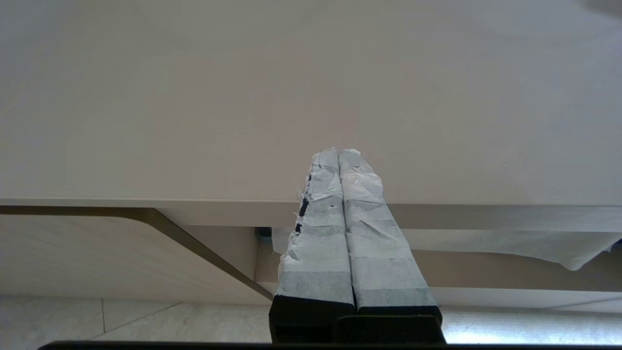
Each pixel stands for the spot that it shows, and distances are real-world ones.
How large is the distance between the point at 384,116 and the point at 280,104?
89 mm

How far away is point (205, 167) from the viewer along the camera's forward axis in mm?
248

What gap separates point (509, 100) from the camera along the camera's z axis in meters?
0.271

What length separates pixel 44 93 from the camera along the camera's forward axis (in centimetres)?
28.6

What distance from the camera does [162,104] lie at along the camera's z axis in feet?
0.912

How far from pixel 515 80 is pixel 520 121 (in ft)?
0.151

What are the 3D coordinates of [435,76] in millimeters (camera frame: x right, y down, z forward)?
(112, -93, 286)

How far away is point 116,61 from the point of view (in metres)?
0.303

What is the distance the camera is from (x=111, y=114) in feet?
0.898

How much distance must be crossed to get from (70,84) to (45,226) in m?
0.131

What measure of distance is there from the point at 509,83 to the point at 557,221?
0.125m

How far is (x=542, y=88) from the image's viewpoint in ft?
0.906

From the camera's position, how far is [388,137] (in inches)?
10.12

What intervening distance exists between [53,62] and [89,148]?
12.0cm

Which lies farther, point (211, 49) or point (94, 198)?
point (211, 49)

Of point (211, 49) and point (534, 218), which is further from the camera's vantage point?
point (211, 49)

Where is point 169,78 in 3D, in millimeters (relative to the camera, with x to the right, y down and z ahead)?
(-132, -94, 292)

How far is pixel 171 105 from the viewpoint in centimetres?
27.7

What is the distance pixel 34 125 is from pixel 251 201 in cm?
20.6

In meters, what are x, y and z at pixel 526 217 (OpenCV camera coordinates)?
(0.165, 0.029, 0.241)
